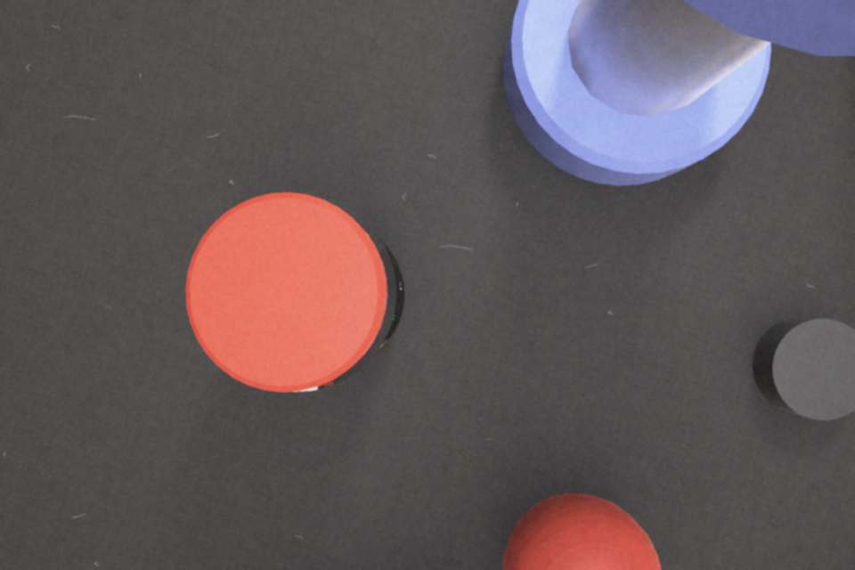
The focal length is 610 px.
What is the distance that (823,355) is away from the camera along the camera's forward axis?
0.268 metres

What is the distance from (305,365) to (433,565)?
0.488 feet

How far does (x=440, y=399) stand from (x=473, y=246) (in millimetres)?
73

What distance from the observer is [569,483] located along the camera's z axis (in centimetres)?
28.3

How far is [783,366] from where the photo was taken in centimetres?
26.7

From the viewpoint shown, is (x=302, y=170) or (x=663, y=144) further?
(x=302, y=170)

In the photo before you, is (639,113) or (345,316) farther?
(639,113)

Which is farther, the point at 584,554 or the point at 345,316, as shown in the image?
the point at 584,554

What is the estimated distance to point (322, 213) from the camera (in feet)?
0.611

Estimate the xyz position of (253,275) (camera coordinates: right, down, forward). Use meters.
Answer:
(-0.053, -0.003, 0.186)

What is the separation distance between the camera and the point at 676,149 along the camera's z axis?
25.2 centimetres

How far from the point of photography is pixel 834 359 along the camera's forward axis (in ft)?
0.878

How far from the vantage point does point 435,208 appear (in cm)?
28.6

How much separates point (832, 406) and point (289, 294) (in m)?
0.239

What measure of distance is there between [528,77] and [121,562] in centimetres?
28.4

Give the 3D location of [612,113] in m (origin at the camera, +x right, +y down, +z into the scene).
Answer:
(0.076, -0.071, 0.252)

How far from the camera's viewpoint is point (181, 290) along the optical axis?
0.936 ft
